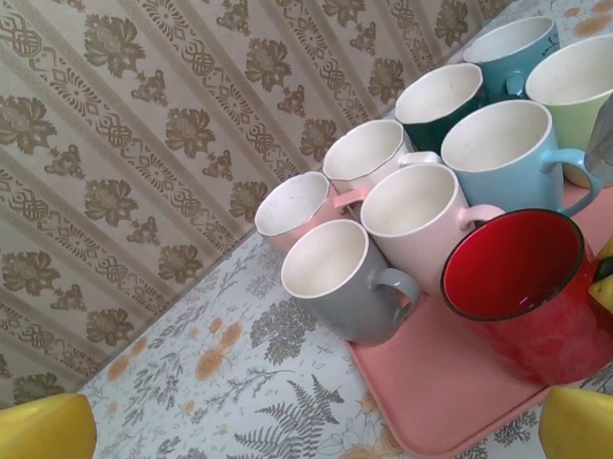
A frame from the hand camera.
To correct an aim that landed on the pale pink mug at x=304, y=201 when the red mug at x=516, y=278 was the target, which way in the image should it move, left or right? right
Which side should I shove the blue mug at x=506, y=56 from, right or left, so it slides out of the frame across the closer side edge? left
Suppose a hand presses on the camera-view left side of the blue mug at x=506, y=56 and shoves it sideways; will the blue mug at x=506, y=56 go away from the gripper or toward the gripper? away from the gripper
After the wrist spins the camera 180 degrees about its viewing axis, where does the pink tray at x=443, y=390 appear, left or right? left
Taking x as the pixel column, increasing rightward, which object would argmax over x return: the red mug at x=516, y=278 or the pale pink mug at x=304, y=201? the red mug
